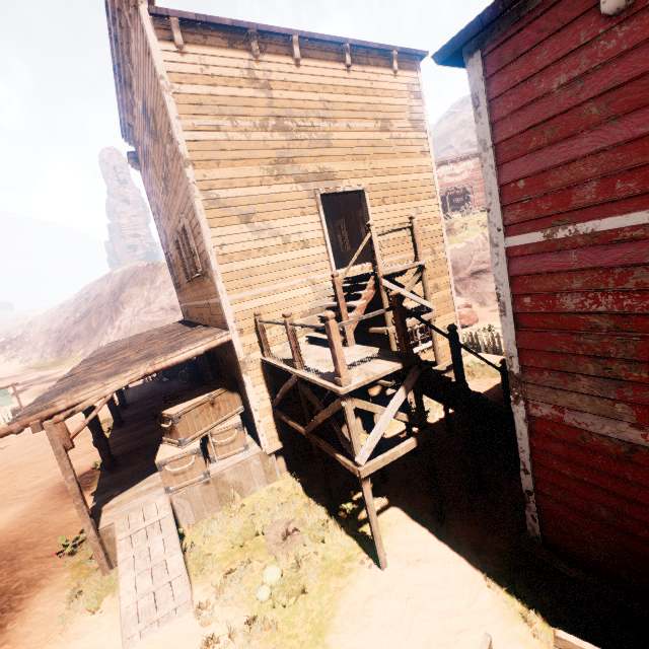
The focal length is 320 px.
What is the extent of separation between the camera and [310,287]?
29.4ft

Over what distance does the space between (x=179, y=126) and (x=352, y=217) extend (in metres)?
9.44

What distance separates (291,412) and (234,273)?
395 centimetres

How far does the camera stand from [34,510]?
991 centimetres

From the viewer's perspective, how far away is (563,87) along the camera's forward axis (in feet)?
9.38

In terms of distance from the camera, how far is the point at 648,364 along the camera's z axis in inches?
113

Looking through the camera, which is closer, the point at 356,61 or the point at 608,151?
the point at 608,151

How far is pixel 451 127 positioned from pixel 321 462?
287 feet

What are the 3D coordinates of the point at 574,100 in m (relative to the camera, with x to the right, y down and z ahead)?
(2.16, -1.94, 2.81)

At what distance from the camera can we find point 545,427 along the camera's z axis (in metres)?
3.85

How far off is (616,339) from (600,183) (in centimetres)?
141

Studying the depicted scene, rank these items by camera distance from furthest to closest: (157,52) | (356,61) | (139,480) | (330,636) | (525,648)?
(356,61)
(139,480)
(157,52)
(330,636)
(525,648)

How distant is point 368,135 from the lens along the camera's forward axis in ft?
31.8

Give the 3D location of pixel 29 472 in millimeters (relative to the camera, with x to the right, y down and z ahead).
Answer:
(-11603, 5811, 12781)

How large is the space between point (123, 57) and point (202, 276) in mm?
7011

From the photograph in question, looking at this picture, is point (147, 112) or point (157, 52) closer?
point (157, 52)

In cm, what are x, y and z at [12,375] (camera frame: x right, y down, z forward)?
(-4597, 755, 4784)

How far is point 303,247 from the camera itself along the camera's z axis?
28.8 feet

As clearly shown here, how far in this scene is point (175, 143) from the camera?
7309 millimetres

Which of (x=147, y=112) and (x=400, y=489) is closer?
(x=400, y=489)

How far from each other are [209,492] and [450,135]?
85.6m

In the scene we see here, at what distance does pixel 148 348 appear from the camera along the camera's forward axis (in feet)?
32.5

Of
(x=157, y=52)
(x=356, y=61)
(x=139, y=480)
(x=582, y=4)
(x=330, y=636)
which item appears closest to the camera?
(x=582, y=4)
